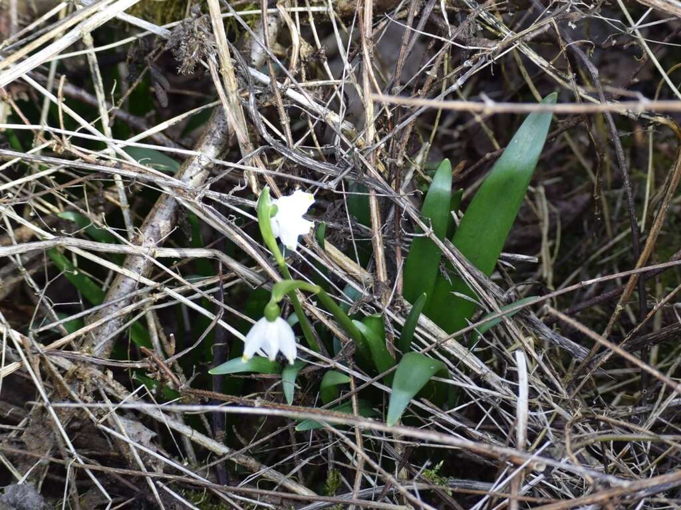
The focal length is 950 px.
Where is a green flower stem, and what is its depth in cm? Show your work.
Position in the image: (282, 263)
Endpoints: (260, 193), (314, 350)
Span in pixels = sqrt((314 - 260)**2 + (350 - 193)**2) = 166 px
Real span ~ 6.5 cm
Distance = focal length * real span / span in pixels = 950 * 6.5 / 166 = 37.2 cm
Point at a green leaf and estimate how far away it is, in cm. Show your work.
Position in the image: (491, 218)
Endpoints: (440, 326), (554, 93)
Span in pixels = sqrt((554 - 440)**2 + (326 - 93)**2) = 259 px
Real span ~ 11.4 cm
Distance = focal length * real span / span in pixels = 950 * 11.4 / 259 = 41.8 cm
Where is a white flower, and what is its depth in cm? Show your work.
Position in the image: (291, 218)
Endpoints: (284, 245), (300, 190)
Span in pixels = sqrt((300 - 284)**2 + (245 - 190)**2) = 57 px
Real span ~ 2.3 cm
Distance = focal length * real span / span in pixels = 950 * 2.3 / 57 = 38.3 cm
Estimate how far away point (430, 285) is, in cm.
42.9
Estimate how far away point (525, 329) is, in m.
0.439
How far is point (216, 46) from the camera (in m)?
0.425
